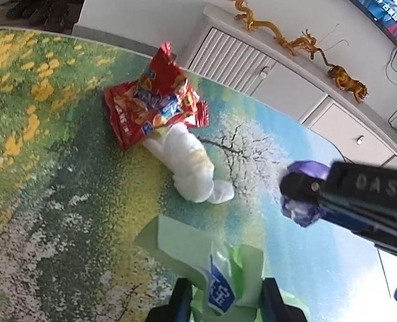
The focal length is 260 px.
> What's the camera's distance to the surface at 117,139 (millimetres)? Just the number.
187
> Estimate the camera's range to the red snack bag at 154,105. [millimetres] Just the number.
191
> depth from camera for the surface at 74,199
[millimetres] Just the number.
152
